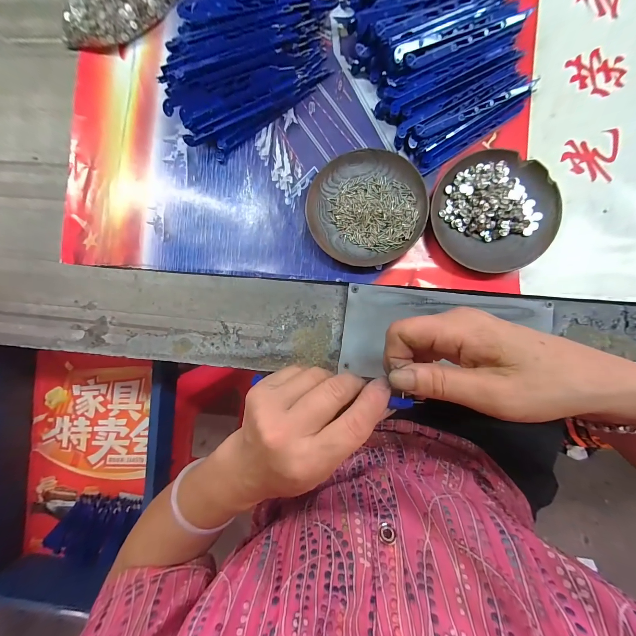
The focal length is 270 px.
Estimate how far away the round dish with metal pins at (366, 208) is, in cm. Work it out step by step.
Edge pixels: (304, 208), (428, 208)
Actual span ≈ 12.6 cm
Span in pixels = 428 - 304 = 124 px
Distance = focal length * actual span / span in pixels = 270 * 12.6 / 124 = 27.4 cm
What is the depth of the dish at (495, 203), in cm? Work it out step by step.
Edge pixels: (430, 211), (562, 211)
Actual span ≈ 12.8 cm
Span in pixels = 562 - 430 = 132 px
Distance = focal length * actual span / span in pixels = 270 * 12.8 / 132 = 26.2 cm
